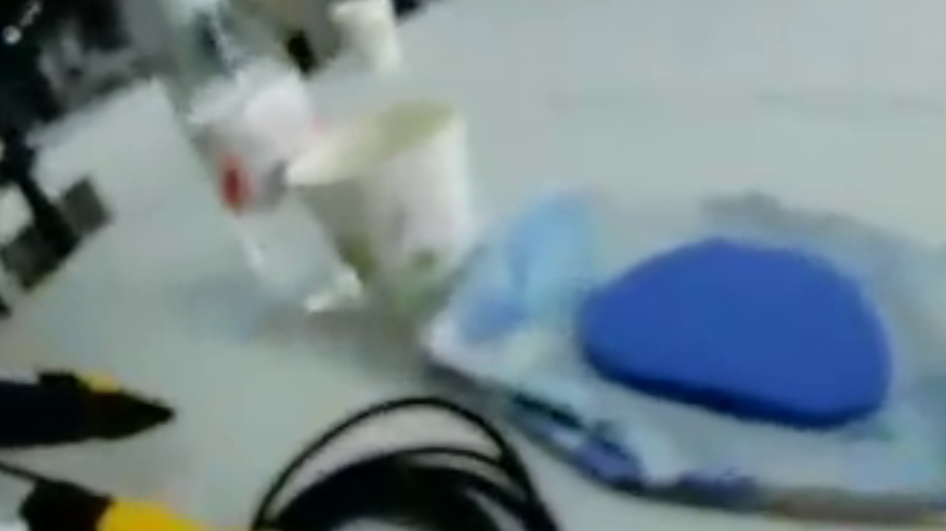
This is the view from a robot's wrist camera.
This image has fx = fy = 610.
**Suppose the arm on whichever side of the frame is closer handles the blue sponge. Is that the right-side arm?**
Yes

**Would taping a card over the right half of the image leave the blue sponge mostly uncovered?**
No

